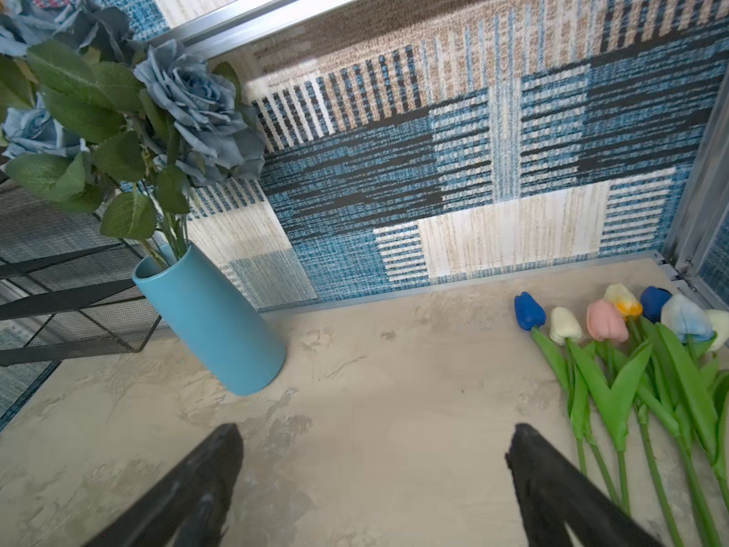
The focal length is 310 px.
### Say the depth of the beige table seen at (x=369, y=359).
approx. 0.441 m

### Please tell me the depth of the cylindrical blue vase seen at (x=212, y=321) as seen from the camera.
approx. 0.381 m

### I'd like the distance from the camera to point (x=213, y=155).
approx. 0.276 m

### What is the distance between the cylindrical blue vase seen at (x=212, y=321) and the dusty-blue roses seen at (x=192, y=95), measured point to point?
approx. 0.232 m

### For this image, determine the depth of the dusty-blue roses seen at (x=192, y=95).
approx. 0.258 m

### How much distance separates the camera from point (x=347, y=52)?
approx. 0.335 m

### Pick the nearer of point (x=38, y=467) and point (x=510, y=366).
point (x=510, y=366)

